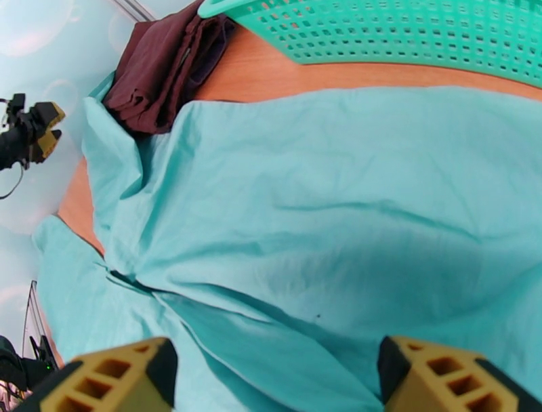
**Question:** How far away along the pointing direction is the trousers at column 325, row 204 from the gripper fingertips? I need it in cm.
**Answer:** 10.6 cm

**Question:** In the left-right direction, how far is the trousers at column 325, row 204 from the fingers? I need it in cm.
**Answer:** right by 2.7 cm

